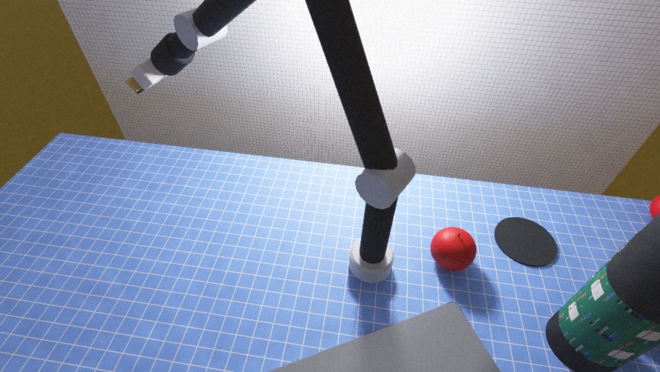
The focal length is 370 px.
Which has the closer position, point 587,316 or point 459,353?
point 587,316

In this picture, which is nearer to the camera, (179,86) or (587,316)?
(587,316)

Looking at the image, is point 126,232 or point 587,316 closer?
point 587,316

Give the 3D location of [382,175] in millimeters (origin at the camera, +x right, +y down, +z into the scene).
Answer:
(60, -12, 414)

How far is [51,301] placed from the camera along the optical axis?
1.762 ft

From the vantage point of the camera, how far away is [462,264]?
54.6 cm

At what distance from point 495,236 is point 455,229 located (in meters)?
0.111

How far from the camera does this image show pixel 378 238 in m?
0.504

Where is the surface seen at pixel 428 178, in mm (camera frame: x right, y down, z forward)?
(197, -14, 728)

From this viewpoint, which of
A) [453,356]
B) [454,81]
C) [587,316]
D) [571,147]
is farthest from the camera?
[571,147]

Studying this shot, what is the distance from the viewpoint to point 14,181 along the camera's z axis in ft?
2.307

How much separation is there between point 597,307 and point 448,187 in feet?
1.092

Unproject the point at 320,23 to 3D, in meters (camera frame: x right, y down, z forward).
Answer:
(-0.009, -0.154, 0.346)

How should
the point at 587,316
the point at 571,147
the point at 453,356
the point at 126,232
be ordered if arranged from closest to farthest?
the point at 587,316 < the point at 453,356 < the point at 126,232 < the point at 571,147

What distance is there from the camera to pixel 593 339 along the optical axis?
1.422ft

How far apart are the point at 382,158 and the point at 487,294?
0.303m

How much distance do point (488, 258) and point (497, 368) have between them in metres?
0.179

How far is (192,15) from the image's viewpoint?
52.5 cm

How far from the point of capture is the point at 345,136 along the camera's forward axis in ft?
3.017

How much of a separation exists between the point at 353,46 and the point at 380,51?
1.396ft

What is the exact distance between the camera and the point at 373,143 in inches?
15.87

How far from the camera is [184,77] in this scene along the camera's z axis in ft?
2.841

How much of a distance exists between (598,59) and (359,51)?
598 millimetres
